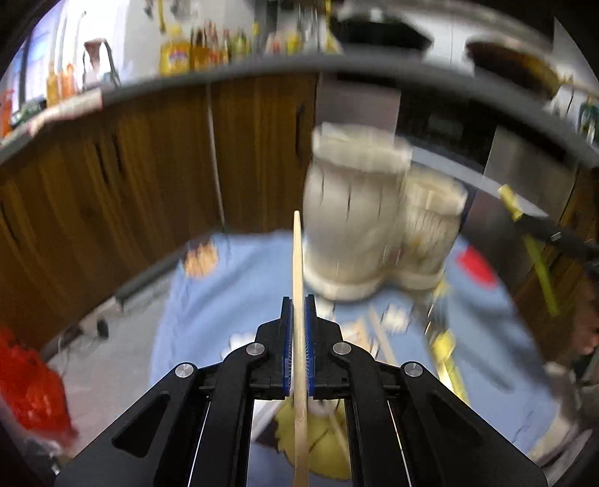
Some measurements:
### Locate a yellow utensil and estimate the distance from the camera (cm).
(x=447, y=356), 17.4 cm

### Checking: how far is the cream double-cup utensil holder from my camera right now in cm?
17.1 cm, roughly.

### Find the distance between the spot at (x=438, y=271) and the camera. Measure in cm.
24.7 cm from the camera.

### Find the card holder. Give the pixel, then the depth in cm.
No card holder in view, so I can't say.

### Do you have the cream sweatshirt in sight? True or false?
false

